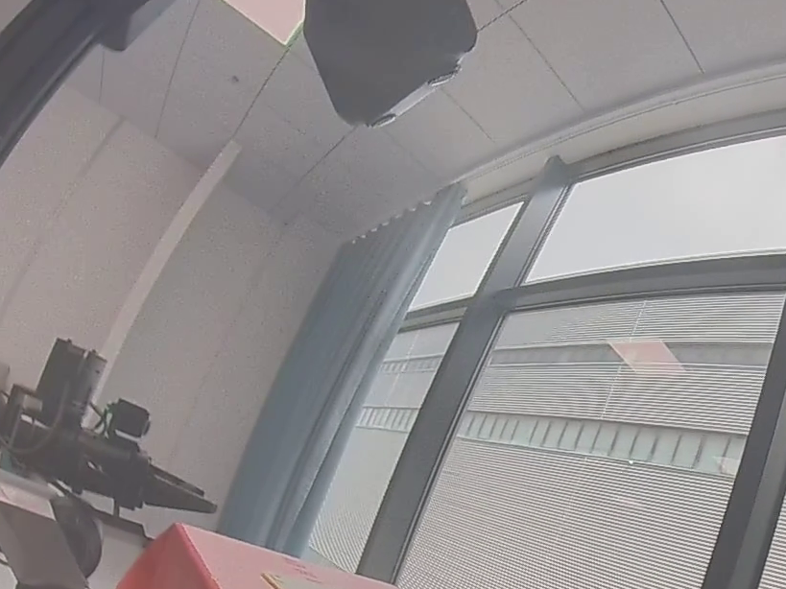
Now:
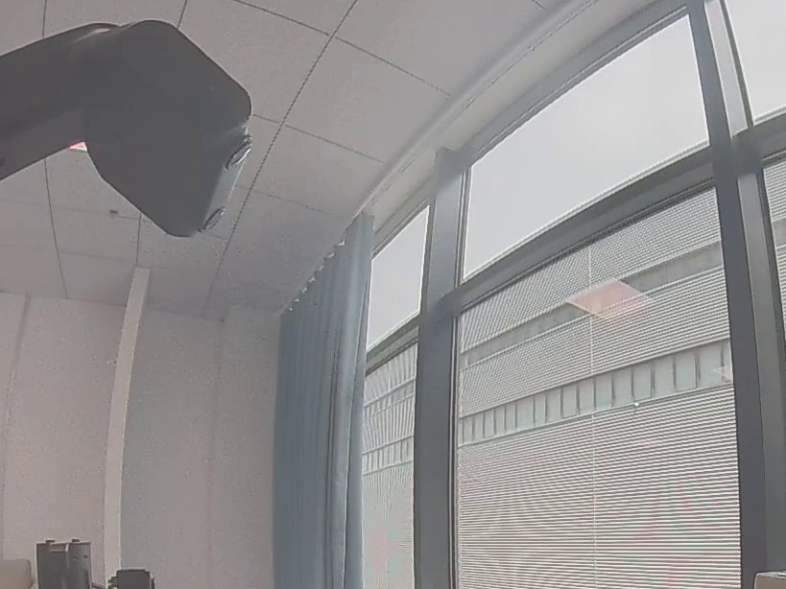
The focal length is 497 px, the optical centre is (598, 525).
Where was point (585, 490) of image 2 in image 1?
[563, 518]
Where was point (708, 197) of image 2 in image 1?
[777, 299]
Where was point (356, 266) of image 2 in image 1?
[432, 229]
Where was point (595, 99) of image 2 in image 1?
[711, 171]
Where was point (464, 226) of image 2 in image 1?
[545, 235]
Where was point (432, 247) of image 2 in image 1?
[509, 241]
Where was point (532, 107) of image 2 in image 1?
[651, 155]
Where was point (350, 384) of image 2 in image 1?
[381, 334]
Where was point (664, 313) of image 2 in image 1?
[691, 389]
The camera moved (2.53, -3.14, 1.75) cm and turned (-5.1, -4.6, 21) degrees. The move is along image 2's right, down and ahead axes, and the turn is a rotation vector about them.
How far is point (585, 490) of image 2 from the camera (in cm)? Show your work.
In image 1: (563, 518)
Lens distortion: small
Without the rotation = (563, 518) rotated by (5.1, 4.6, -21) degrees = (594, 480)
Disparity in y = 480 - 490 = -10 px
Pixels from centre = 480 - 525 = -45 px
Depth = (focal length * move down - pixels from centre * move ahead) / disparity = (497 * (-3.14) - (-45) * 1.75) / (-10) = (-1560.58 - (-78.75)) / (-10) = -1481.83 / (-10) = 148.2 cm
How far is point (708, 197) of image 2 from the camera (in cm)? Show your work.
In image 1: (777, 299)
Lens distortion: too large to triangulate
Estimated depth: about 111.8 cm
